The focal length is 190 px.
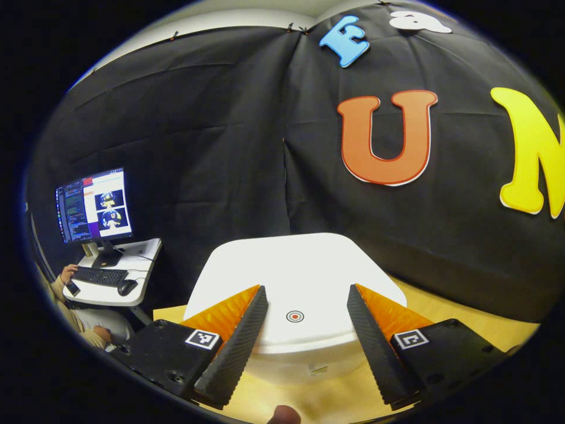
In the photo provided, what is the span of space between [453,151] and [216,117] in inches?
31.15

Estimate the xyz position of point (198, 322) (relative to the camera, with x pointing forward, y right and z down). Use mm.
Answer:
(81, -51, 68)

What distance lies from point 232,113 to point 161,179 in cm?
43.8

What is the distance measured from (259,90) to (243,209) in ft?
1.912

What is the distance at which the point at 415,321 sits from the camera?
0.067m

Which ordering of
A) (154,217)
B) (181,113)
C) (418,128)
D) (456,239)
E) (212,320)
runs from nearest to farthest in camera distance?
1. (212,320)
2. (456,239)
3. (418,128)
4. (181,113)
5. (154,217)

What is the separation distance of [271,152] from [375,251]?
57.0cm

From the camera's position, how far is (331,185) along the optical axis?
0.567m

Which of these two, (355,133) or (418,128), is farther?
(355,133)

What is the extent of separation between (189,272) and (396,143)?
1.095 m

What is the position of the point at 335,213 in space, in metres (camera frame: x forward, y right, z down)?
(0.587, 0.169, 0.005)

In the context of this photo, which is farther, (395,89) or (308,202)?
(308,202)

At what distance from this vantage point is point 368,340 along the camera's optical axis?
0.072 meters

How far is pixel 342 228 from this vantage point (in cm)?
57.5

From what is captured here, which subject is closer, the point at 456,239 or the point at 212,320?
the point at 212,320

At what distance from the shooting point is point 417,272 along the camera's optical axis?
14.43 inches

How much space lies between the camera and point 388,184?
0.397m

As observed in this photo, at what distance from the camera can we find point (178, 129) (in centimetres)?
62.9

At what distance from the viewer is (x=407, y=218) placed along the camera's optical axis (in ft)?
1.197

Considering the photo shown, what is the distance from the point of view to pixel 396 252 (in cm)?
41.0

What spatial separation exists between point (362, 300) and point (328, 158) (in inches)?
20.83

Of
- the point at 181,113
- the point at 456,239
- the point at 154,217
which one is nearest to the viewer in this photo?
the point at 456,239

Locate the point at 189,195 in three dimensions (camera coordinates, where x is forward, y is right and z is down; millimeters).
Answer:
(762, -414, -82)
